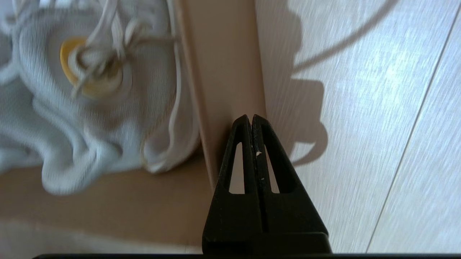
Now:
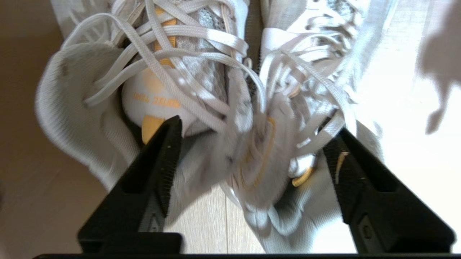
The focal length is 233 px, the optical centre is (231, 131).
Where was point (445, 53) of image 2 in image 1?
out of view
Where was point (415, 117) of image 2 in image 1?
out of view
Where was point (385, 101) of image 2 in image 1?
out of view
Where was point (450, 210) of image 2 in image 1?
out of view
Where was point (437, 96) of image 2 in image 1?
out of view
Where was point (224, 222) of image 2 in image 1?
[399, 149]
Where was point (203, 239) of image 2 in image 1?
[357, 166]
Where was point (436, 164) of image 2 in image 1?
out of view
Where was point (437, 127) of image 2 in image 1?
out of view
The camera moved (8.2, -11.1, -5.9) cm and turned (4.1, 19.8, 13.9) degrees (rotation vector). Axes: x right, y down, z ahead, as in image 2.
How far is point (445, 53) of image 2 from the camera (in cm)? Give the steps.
Same point in image 1: out of view, so can't triangulate
Estimated depth ≈ 24.4 cm
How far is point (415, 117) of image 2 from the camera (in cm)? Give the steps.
Same point in image 1: out of view, so can't triangulate
Estimated depth ≈ 26.8 cm
